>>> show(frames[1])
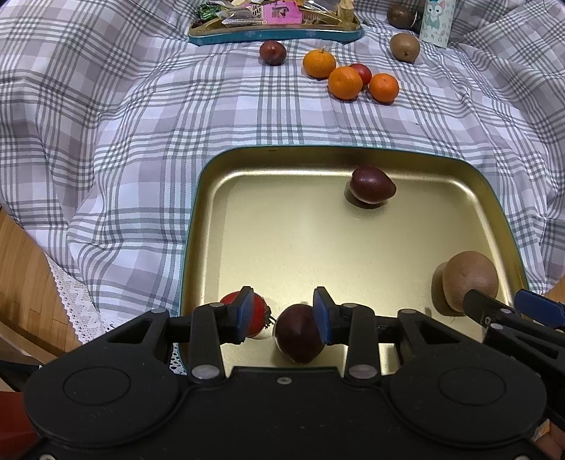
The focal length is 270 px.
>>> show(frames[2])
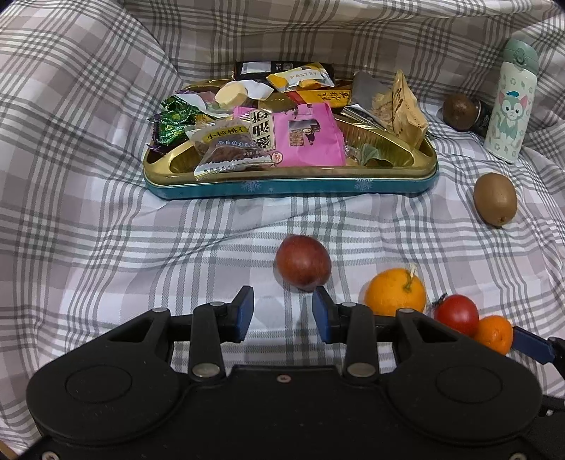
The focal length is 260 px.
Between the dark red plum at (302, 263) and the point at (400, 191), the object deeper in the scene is the point at (400, 191).
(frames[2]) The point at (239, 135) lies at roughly 20.3 cm from the camera.
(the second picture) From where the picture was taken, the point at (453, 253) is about 20.3 cm away.
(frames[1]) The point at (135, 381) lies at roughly 5.0 cm from the camera.
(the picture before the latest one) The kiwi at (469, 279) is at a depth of 17.3 cm.
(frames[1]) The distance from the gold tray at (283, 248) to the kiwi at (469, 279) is 16.1 cm.
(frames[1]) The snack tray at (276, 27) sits 33.7 cm from the camera.
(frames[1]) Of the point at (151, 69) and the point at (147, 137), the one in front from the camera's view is the point at (147, 137).
